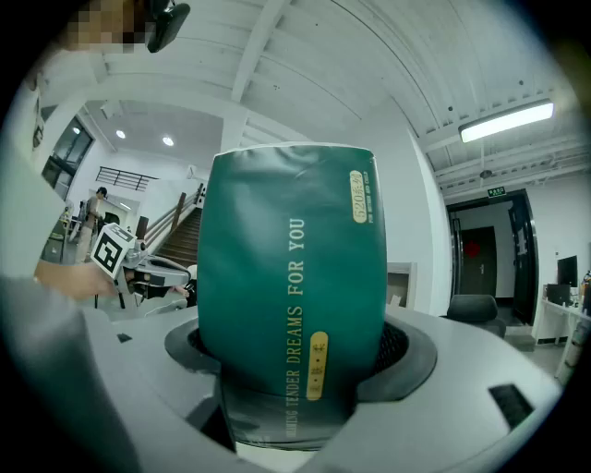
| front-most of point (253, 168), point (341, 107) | point (253, 168) |
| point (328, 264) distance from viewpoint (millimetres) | 62 |
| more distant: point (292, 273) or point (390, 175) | point (390, 175) |
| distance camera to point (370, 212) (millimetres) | 65 |
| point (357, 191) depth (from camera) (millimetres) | 66 |
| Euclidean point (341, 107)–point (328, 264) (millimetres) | 1874 |
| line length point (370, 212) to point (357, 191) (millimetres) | 13 |
